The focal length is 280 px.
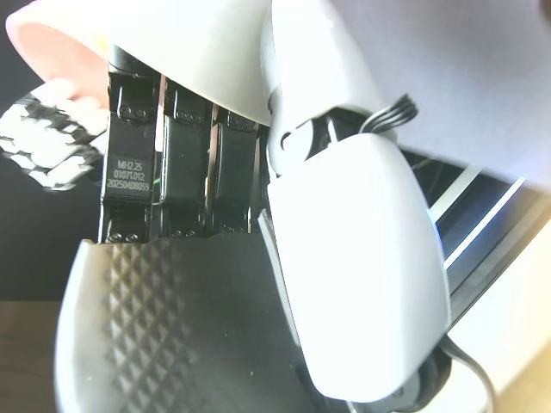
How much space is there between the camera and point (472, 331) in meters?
0.427

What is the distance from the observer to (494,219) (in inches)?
18.36

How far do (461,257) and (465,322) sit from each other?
10.9 cm

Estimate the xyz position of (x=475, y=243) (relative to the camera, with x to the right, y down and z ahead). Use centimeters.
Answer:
(34.9, 3.8, 47.0)

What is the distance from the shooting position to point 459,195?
0.543 m

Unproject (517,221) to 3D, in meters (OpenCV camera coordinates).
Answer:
(0.402, 0.000, 0.438)

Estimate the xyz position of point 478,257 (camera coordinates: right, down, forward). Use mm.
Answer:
(342, 61, 454)

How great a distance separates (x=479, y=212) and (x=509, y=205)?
0.156ft

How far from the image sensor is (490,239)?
455 millimetres

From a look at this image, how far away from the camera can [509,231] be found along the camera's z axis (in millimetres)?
440

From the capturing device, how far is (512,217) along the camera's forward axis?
44.6 cm

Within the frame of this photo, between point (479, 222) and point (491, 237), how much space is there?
3.9 centimetres

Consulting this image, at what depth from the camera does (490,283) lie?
0.428 m

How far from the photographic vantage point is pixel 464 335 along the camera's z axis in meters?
0.431

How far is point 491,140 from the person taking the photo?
26.4 centimetres
